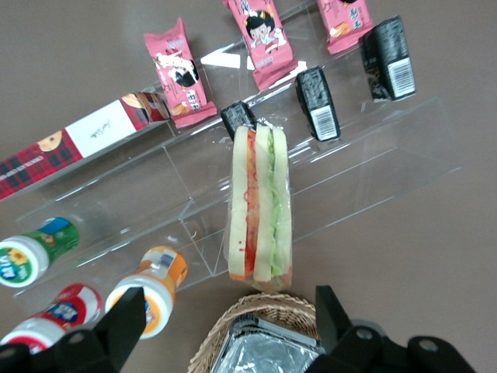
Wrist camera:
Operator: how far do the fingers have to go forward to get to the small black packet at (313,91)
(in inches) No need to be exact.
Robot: The small black packet at (313,91): 6 in.
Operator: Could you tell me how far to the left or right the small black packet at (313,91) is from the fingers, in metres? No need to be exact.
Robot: 0.07 m to the right.
